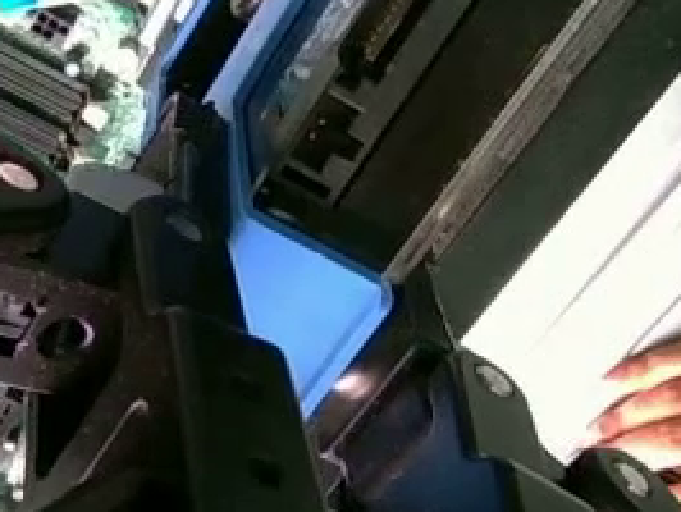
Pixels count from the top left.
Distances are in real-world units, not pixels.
* **the spot at pixel (1, 65) ↔ the spot at pixel (620, 211) distance:** 0.26 meters
* **closer one (the spot at pixel (96, 142), the spot at pixel (254, 492)):** the spot at pixel (254, 492)
* **the spot at pixel (554, 129) depth value:** 0.24 meters
* **the spot at pixel (664, 134) depth from viewpoint:** 0.44 meters
* **the spot at pixel (620, 211) depth:** 0.45 meters
* **the spot at pixel (387, 477)-to-spot at pixel (1, 65) depth gap:** 0.24 meters
